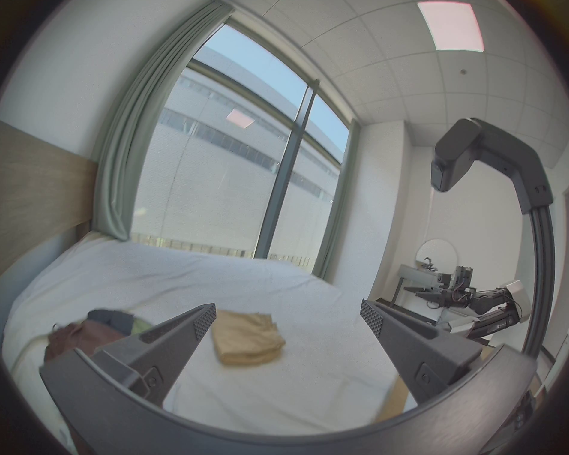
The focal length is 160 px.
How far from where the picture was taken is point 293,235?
202.9cm

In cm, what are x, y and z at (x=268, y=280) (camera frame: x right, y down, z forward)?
(-11.9, 39.1, 110.3)

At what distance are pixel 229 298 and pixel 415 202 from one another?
9.757 ft

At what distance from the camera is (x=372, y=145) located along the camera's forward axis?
2.162m

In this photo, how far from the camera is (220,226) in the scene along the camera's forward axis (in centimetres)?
147.5

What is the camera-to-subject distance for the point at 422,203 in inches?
80.84

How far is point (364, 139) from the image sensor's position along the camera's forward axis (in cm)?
227.9

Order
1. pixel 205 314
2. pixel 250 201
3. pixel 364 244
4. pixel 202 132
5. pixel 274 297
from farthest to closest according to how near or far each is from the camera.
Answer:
pixel 364 244, pixel 250 201, pixel 202 132, pixel 274 297, pixel 205 314

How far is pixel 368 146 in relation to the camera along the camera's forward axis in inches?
86.94

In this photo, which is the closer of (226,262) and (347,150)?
(226,262)

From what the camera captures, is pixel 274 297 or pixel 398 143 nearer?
pixel 274 297

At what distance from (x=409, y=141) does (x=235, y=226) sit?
3177 millimetres

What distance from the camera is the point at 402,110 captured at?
1.638 meters

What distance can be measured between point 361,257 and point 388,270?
0.695m

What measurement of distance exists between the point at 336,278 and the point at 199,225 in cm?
192.3

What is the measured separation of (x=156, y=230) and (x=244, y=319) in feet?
3.642

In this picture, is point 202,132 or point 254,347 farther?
point 202,132

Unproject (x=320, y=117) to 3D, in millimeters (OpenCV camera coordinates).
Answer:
(535, -1651, 2010)

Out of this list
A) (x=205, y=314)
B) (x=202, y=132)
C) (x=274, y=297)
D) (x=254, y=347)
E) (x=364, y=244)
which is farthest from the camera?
(x=364, y=244)

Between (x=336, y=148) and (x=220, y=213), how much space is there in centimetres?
208.3

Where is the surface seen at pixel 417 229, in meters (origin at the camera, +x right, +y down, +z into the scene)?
(2.167, 0.034, 2.055)

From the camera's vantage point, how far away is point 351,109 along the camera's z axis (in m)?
2.097

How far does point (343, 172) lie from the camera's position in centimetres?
225.3
